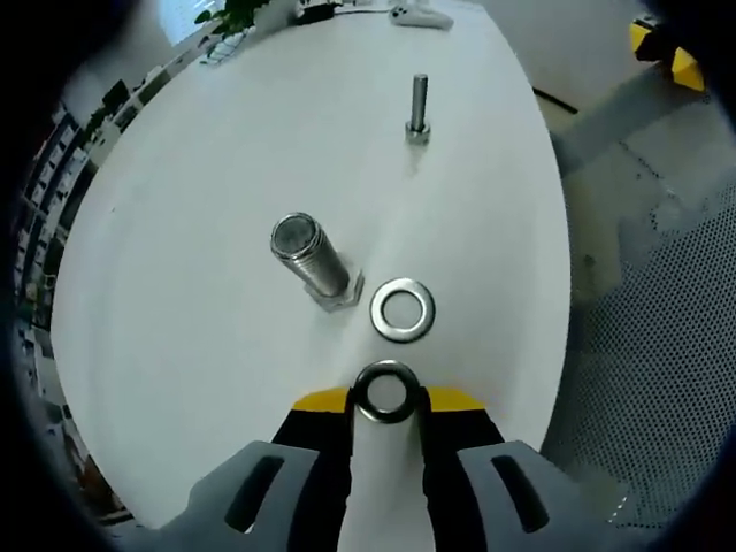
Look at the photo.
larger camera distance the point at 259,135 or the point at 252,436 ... The point at 259,135.
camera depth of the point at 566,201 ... 16.2 cm.
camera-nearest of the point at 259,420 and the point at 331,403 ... The point at 331,403.
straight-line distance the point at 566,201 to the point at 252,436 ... 30.3 cm.
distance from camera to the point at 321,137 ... 18.3 cm.
